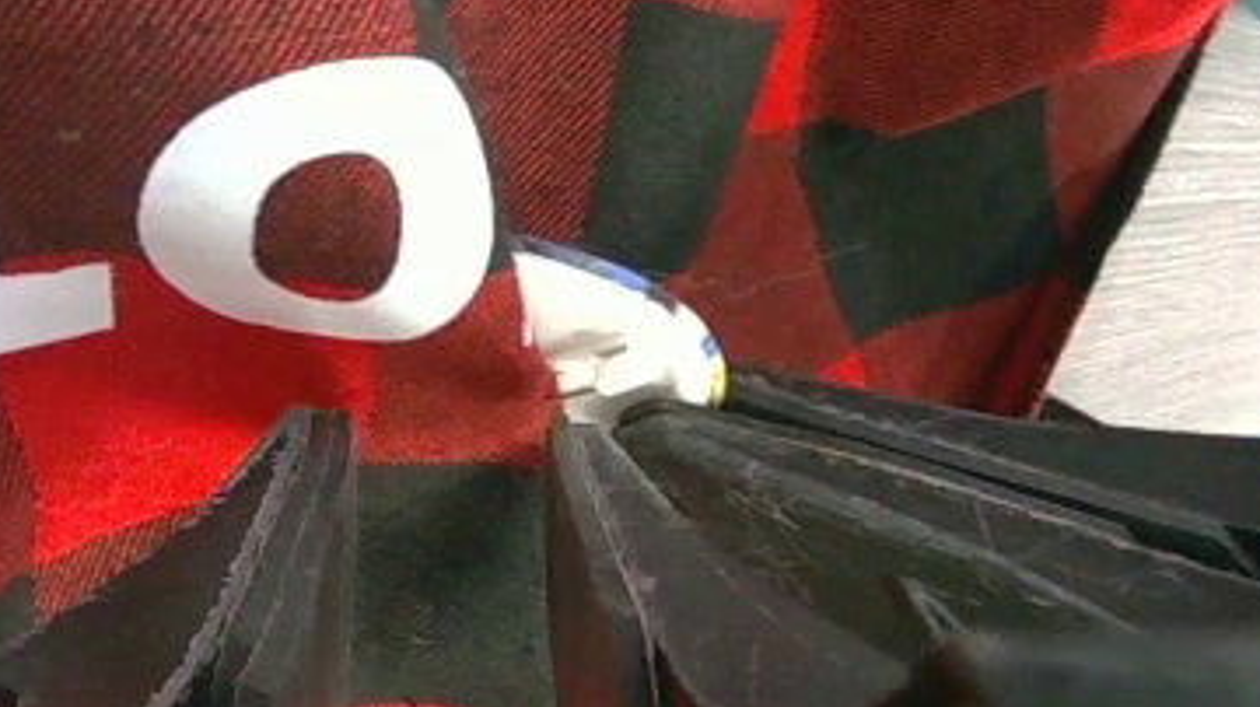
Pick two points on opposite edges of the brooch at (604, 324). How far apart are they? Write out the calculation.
Physical size ~ 1.9 cm
Opposite edges: (525, 335), (696, 313)
Size in pixels = sqrt((696 - 525)**2 + (335 - 313)**2) = 172 px
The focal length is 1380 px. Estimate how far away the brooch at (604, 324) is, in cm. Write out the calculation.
Depth = focal length * physical size / size in pixels = 1380 * 1.9 / 172 = 15.2 cm
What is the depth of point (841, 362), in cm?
21.5
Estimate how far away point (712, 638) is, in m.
0.09
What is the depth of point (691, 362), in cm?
15.6
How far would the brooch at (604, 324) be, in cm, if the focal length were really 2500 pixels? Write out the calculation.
Depth = focal length * physical size / size in pixels = 2500 * 1.9 / 172 = 27.6 cm
